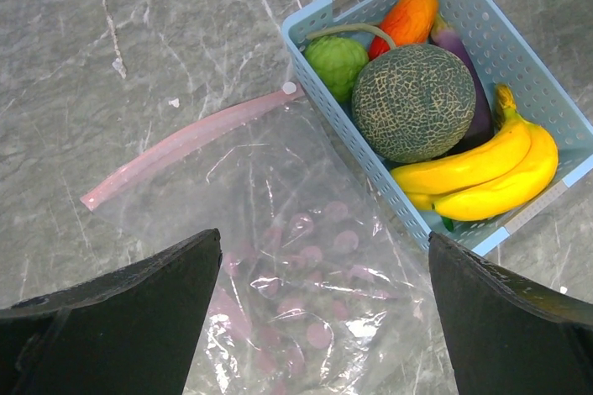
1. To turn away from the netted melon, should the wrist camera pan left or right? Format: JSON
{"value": "left"}
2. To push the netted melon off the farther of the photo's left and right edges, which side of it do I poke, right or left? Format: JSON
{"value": "right"}
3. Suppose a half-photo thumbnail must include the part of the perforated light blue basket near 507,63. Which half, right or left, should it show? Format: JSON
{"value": "right"}
